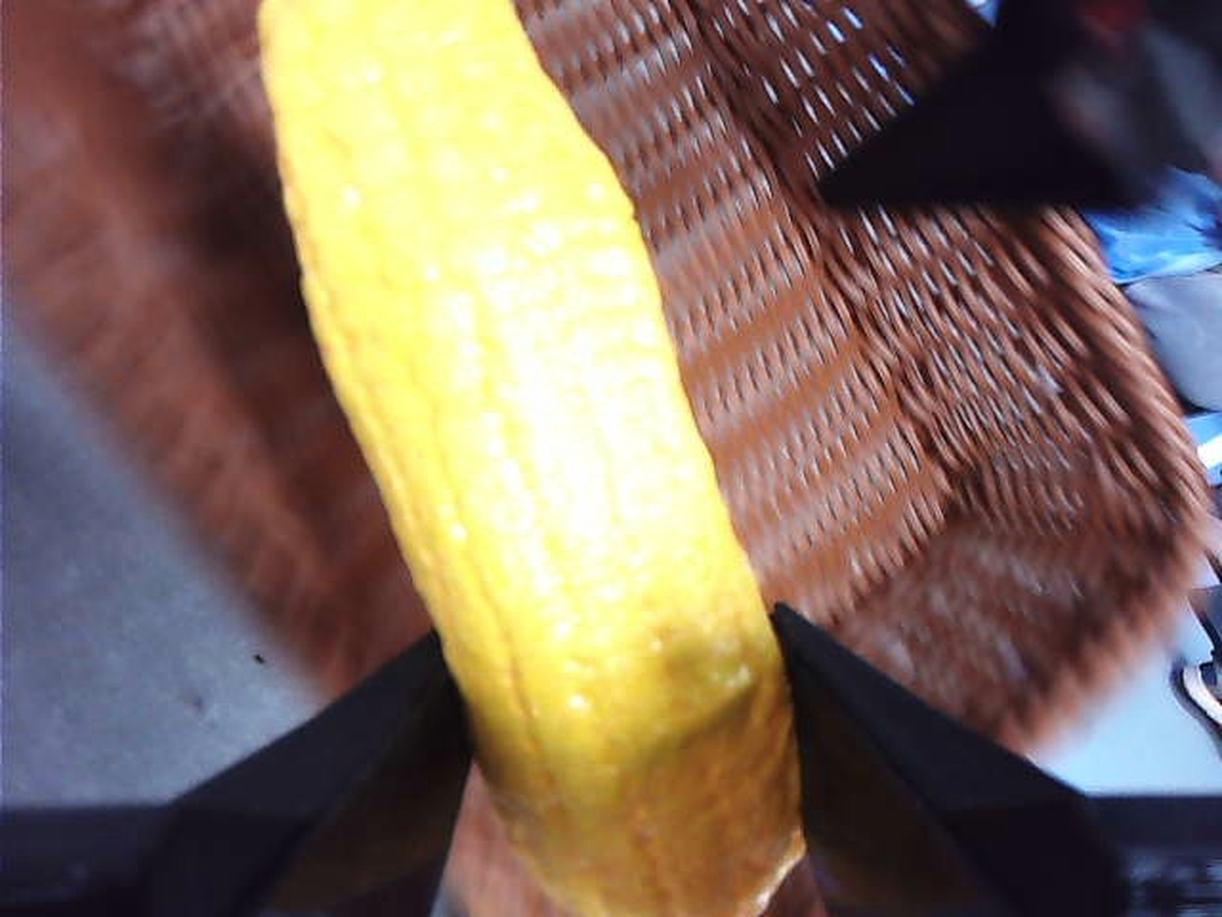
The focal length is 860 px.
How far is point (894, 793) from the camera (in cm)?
10.8
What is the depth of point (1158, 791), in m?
0.080
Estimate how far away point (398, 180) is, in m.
0.113
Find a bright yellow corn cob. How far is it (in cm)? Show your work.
Location: (537, 480)
Edge pixels: (384, 500), (688, 399)
Span in the image = sqrt((688 - 384)^2 + (500 - 399)^2) = 320 px
Physical span ≈ 4.8 cm
Distance = focal length * physical span / span in the image = 860 * 4.8 / 320 = 12.9 cm
